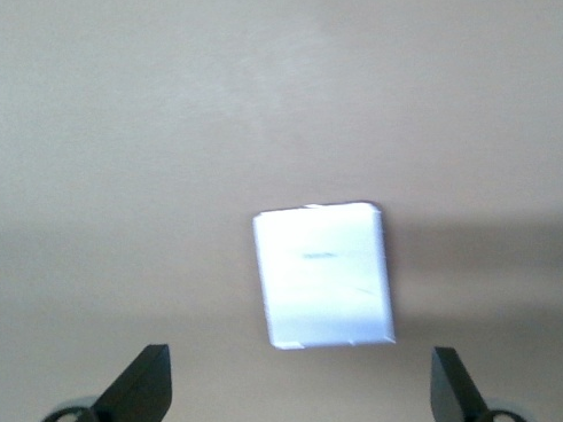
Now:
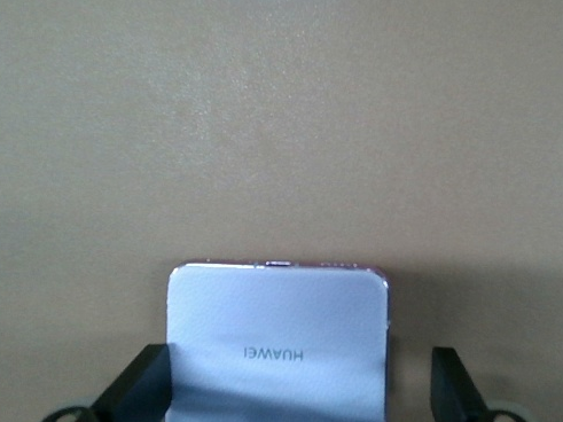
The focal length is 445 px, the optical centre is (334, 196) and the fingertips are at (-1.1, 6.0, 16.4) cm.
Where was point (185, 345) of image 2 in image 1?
[268, 257]
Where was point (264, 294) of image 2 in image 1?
[308, 223]
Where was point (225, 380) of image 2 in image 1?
[293, 274]
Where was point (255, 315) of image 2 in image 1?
[305, 235]
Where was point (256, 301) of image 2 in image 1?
[304, 227]
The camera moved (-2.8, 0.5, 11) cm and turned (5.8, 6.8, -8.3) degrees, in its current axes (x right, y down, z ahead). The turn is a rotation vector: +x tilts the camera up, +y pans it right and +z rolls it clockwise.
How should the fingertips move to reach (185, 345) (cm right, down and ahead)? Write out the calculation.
Same point in image 1: (268, 257)
Lens distortion: small
With the camera's turn undone = (268, 257) rotated by (-5.8, -6.8, 8.3) degrees = (199, 291)
Disparity in y = 291 - 345 = -54 px
Pixels from centre = 291 - 196 = 95 px
Depth = (focal length * move down - pixels from centre * move ahead) / disparity = (445 * 0.5 - 95 * 11) / (-54) = (222.5 - 1045) / (-54) = -822.5 / (-54) = 15.2 cm
Right of the camera = (x - centre x) * depth / focal length = (185 - 334) * 15.2 / 445 = -5.1 cm
Down from the camera = (y - centre y) * depth / focal length = (345 - 196) * 15.2 / 445 = 5.1 cm
Offset = (right, down, depth) - fingertips = (-5.1, 5.1, 15.2) - (-1.1, 6.0, 16.4) = (-4.0, -0.9, -1.2) cm
Between the fingers? maybe
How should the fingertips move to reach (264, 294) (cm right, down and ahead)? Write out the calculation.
Same point in image 1: (308, 223)
Lens distortion: small, but the shift is too small to rely on once the turn is undone
Depth by eye ~ 14.4 cm
Right of the camera = (x - centre x) * depth / focal length = (264 - 334) * 14.4 / 445 = -2.3 cm
Down from the camera = (y - centre y) * depth / focal length = (294 - 196) * 14.4 / 445 = 3.2 cm
Offset = (right, down, depth) - fingertips = (-2.3, 3.2, 14.4) - (-1.1, 6.0, 16.4) = (-1.2, -2.8, -2.0) cm
Between the fingers? no
